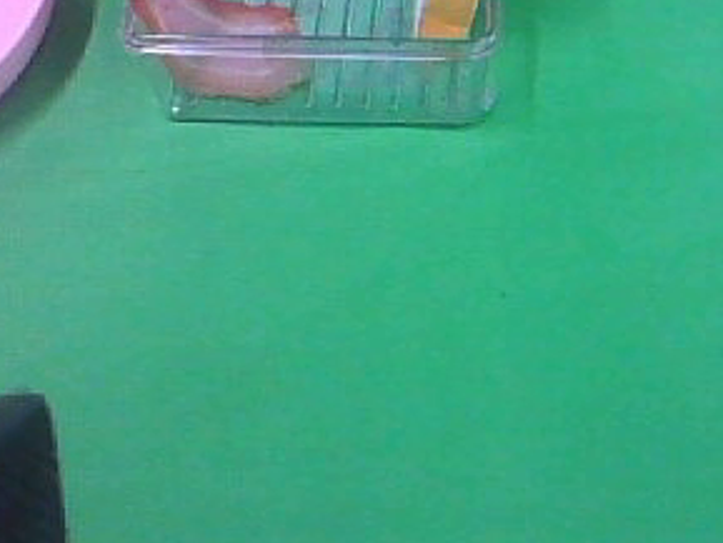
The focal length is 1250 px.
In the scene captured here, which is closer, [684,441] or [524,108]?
[684,441]

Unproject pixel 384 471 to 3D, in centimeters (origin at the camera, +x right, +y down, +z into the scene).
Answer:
(0.7, 6.0, 38.4)

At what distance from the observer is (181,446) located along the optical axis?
39.3 cm

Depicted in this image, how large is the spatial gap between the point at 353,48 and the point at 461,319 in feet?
0.338

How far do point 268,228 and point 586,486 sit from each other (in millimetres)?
140

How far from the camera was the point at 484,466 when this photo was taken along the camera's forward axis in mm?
382

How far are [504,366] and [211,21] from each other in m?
0.165

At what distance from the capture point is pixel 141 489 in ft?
1.270

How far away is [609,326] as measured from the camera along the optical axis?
1.334ft

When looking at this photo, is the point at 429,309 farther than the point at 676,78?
No

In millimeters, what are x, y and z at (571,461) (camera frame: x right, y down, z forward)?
(63, 57, 381)

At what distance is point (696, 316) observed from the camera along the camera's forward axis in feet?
1.332

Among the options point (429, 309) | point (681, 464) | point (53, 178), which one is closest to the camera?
point (681, 464)

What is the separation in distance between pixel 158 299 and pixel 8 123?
0.333 ft

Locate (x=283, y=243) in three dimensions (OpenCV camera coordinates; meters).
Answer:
(-0.027, -0.010, 0.433)

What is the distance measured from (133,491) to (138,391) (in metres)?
0.033

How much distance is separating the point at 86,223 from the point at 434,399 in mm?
139

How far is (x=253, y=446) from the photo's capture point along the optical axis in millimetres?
392

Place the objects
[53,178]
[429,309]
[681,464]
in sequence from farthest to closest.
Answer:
[53,178], [429,309], [681,464]

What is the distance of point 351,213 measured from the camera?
438 mm

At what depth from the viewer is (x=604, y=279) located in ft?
1.366

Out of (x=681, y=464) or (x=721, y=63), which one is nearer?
(x=681, y=464)

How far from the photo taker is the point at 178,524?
0.380 metres
